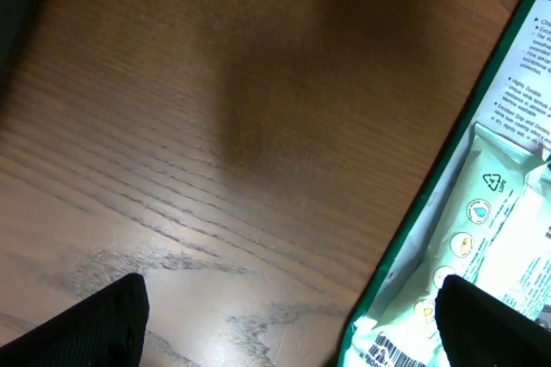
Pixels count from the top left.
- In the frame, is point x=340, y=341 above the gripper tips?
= No
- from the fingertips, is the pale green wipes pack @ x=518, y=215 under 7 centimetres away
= No
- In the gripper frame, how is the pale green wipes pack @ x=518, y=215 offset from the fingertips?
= Right: 11.8 centimetres, then down: 3.1 centimetres, then forward: 8.4 centimetres
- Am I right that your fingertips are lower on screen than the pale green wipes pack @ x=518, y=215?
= Yes
